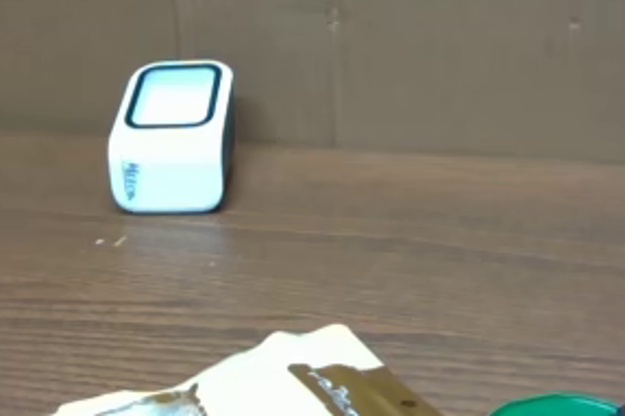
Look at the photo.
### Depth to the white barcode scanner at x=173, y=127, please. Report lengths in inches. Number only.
21.8

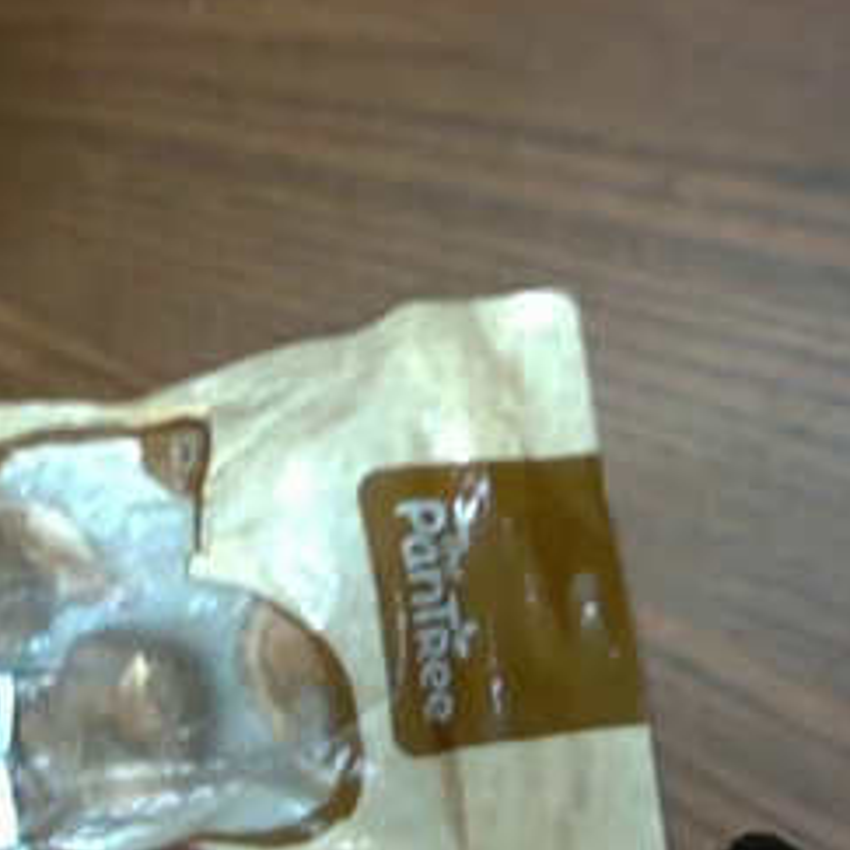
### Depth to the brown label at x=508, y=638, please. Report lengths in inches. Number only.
11.2

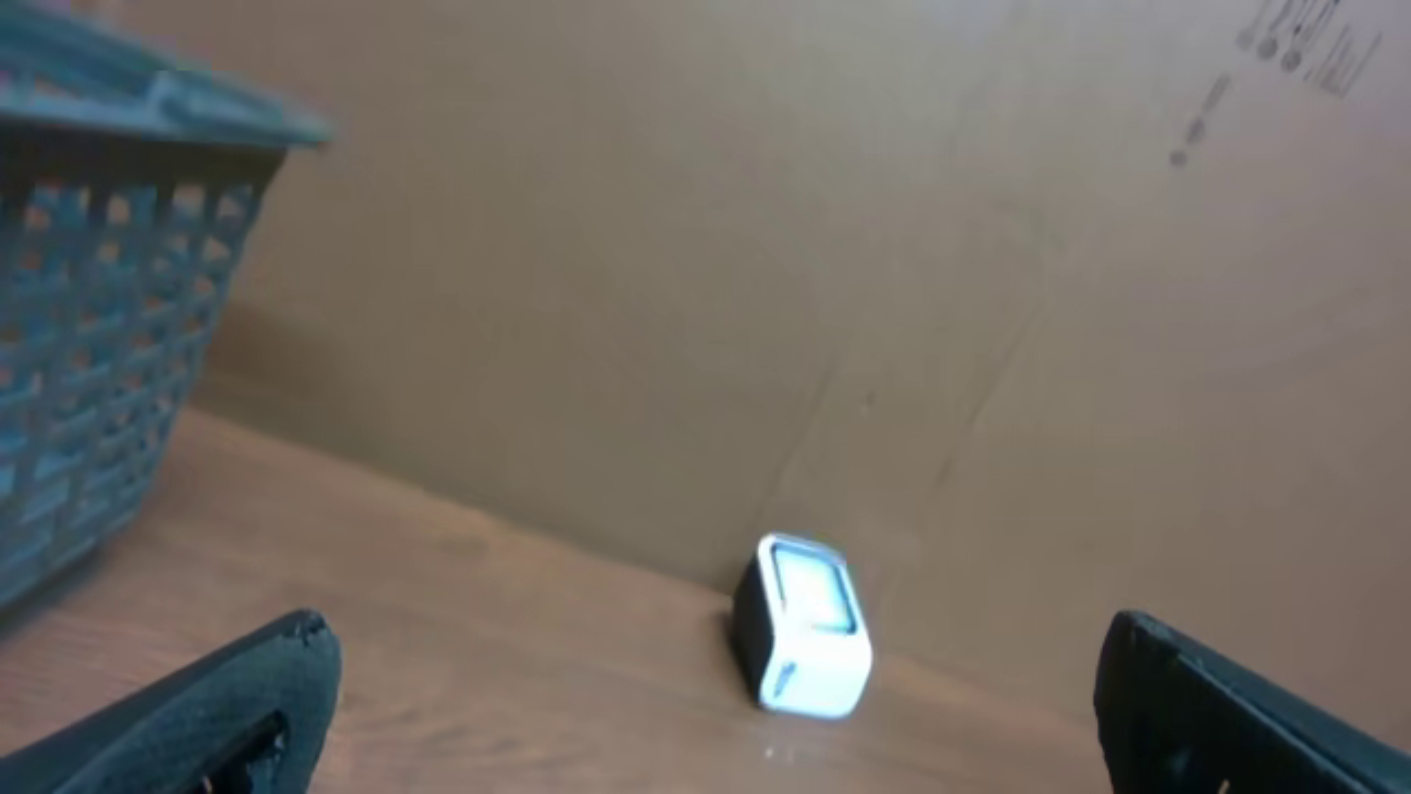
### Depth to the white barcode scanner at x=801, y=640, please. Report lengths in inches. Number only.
21.5

